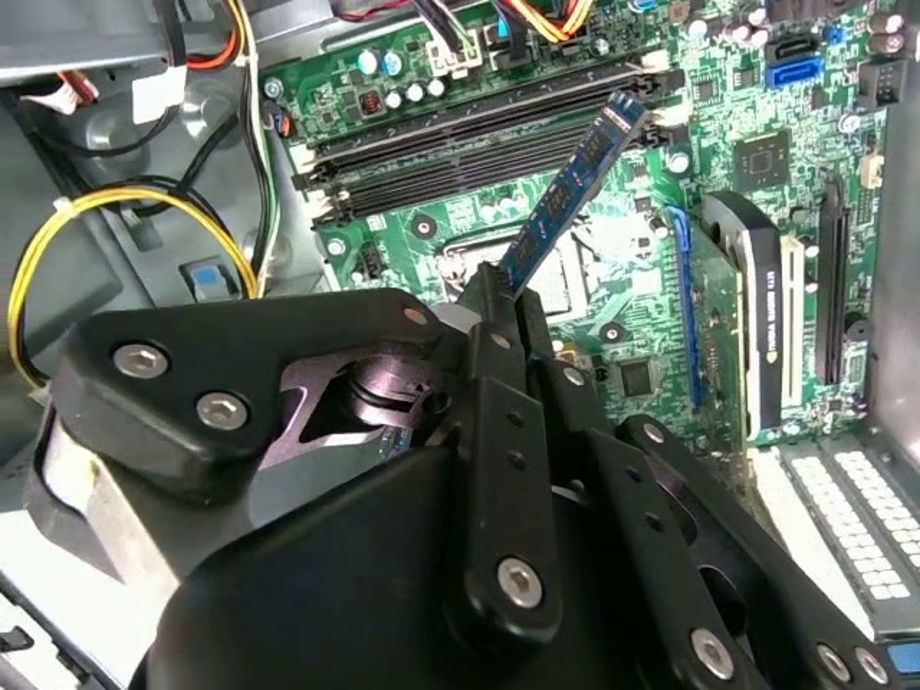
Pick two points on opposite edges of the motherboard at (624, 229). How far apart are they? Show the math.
Real size ≈ 25.1 cm
Edge pixels: (312, 229), (876, 229)
Apparent size = 876 − 312 = 564 px
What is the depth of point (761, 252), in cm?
18.7
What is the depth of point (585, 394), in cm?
12.5
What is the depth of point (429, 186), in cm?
25.1
